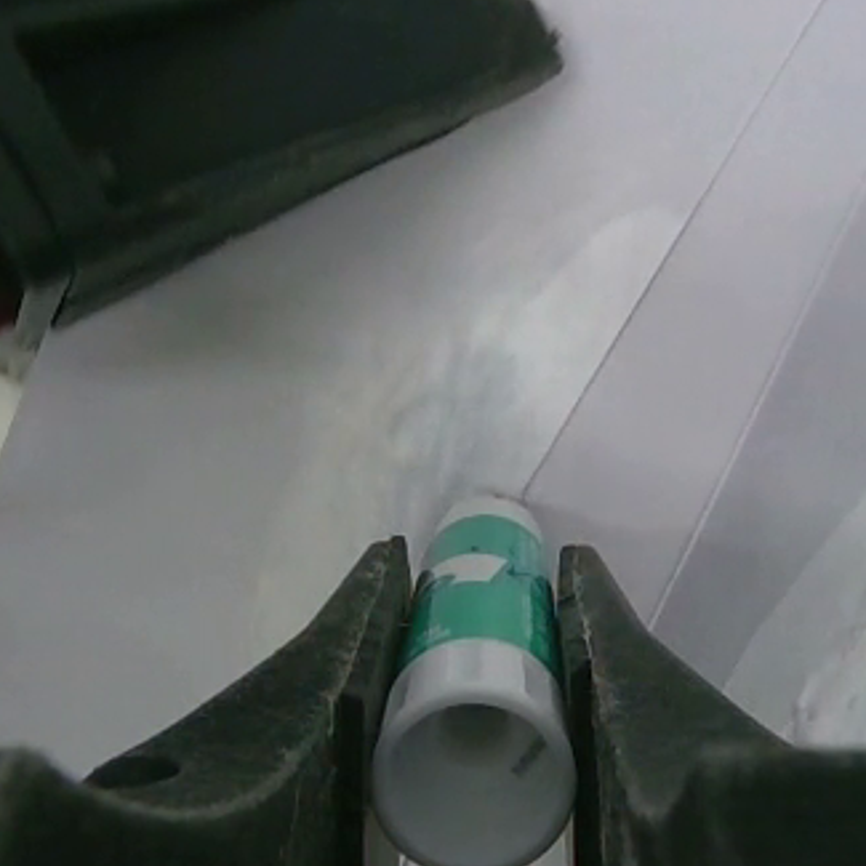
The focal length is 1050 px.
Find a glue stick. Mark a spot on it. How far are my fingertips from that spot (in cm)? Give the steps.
Where the fingertips would meet: pixel (497, 571), depth ≈ 14.9 cm
Glue stick: pixel (472, 774), depth ≈ 10.2 cm
Ahead = object depth − fingertip depth = 10.2 − 14.9 = -4.7 cm
Right of the fingertips ≈ -0.1 cm
Down from the fingertips ≈ 1.4 cm
Distance = √(ahead² + right² + down²) = √((-4.7)² + (-0.1)² + 1.4²) = 4.9 cm
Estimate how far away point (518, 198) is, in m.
0.166
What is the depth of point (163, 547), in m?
0.177
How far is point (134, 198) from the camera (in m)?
0.118
